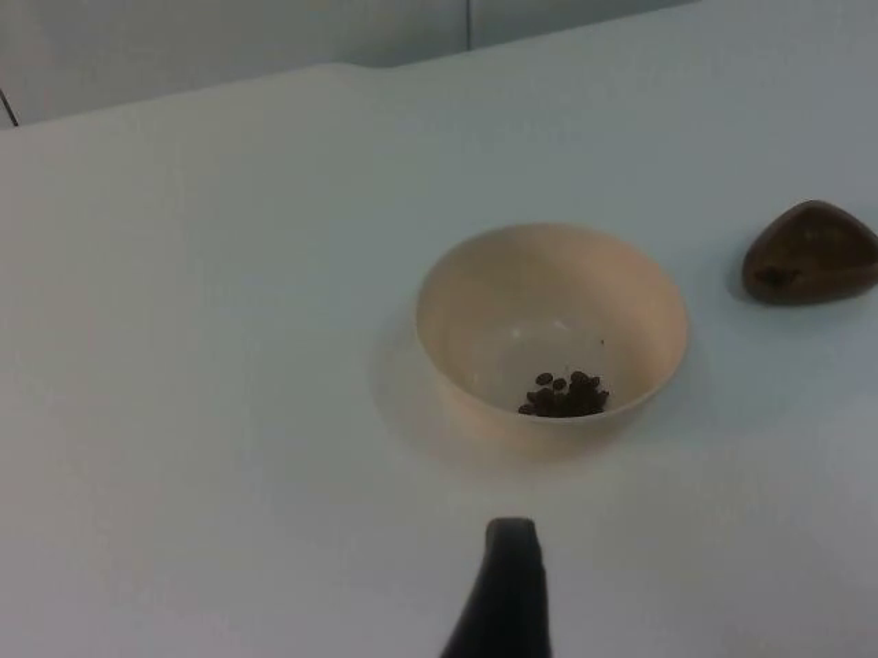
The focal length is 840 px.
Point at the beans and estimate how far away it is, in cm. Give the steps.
Location: (565, 395)
Edges: (527, 394), (608, 394)
Apparent size = 608 − 527 = 81 px
True size ≈ 4.6 cm
Depth = focal length × true size / apparent size = 840 × 4.6 / 81 = 47.7 cm
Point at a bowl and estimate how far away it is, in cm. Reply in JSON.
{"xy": [549, 300], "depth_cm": 51.4}
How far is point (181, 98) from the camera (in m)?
0.71
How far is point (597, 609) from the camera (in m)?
0.41
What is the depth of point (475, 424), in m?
0.45
